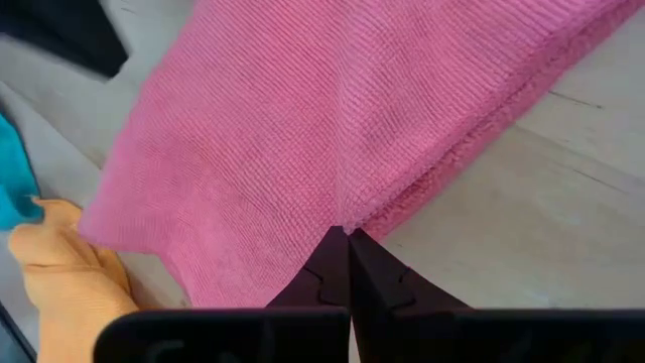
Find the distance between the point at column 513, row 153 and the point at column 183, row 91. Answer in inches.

6.0 in

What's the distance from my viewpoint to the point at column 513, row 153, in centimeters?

11.6 cm

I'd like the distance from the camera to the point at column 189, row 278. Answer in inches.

7.0 in

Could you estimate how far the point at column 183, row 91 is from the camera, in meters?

0.168 m

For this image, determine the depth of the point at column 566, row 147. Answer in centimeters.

10.9 cm

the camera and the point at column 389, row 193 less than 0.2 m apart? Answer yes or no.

Yes

